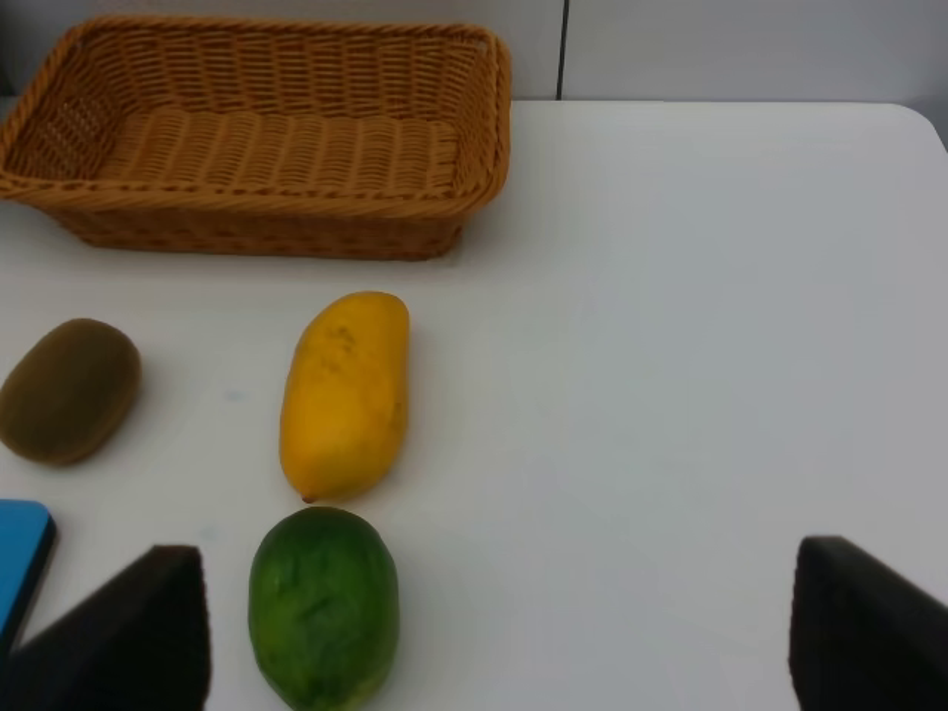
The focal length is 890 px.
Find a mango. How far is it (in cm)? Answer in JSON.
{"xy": [344, 391], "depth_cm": 40.6}
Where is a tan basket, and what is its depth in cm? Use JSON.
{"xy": [254, 222], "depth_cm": 48.8}
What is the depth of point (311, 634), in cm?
32.0
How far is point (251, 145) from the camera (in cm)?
59.7
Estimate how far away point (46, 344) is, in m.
0.443
